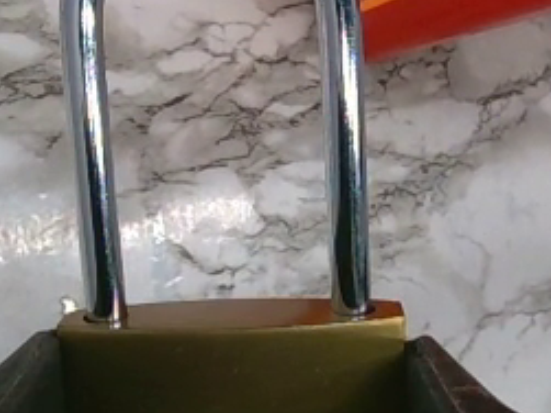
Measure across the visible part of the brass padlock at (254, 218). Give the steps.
Real size ~ 4.5 cm
Edge pixels: (80, 221), (368, 217)
Size in the image = sqrt((368 - 80)**2 + (221 - 217)**2) = 288 px
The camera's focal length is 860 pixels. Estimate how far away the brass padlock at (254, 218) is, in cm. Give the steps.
Distance = focal length * real size / size in the image = 860 * 4.5 / 288 = 13.4 cm
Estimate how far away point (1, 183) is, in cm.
29.1
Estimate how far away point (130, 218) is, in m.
0.32
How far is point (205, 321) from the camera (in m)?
0.14
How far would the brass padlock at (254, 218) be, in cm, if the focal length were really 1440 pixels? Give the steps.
Distance = focal length * real size / size in the image = 1440 * 4.5 / 288 = 22.5 cm
